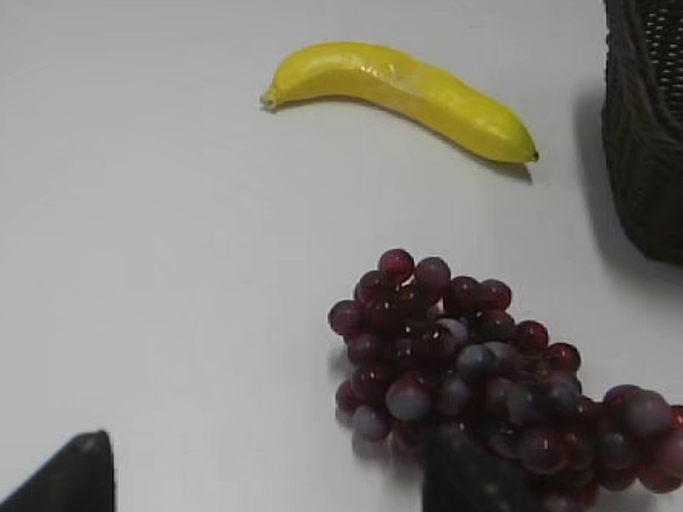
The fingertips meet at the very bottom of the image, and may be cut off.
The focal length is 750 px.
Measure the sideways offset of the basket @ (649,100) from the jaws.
Right by 20.7cm
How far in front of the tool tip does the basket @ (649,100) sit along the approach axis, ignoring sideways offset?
31.9cm
